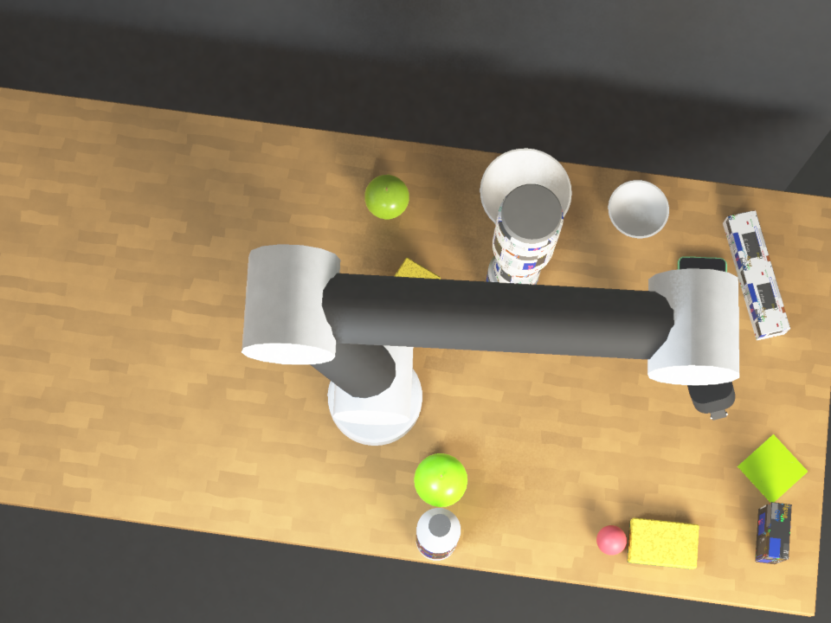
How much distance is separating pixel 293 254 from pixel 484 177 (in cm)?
66.6

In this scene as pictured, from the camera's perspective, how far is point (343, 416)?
6.876 feet

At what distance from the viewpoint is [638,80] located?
2.468m

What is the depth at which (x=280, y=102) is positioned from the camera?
2.774 metres

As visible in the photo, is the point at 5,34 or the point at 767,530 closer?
the point at 767,530

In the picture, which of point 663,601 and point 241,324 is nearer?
point 241,324

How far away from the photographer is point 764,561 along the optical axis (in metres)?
2.198

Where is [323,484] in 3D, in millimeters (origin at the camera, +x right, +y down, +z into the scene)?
(-135, 254, 2236)

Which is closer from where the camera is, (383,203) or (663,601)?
(383,203)

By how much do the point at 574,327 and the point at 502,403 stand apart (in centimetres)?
55.1

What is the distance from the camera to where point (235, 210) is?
2.340 metres

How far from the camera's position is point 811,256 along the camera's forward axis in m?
2.331

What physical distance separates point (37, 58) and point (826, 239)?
1.405 m

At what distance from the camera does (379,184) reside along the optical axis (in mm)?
2289

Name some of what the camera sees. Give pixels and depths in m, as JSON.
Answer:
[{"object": "jar", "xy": [527, 228], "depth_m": 1.938}, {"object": "bottle", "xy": [437, 533], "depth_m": 2.034}]

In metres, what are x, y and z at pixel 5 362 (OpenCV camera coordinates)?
(-0.611, 0.077, 2.277)

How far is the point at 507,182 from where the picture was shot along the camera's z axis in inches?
92.52

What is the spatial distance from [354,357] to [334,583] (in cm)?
131.1
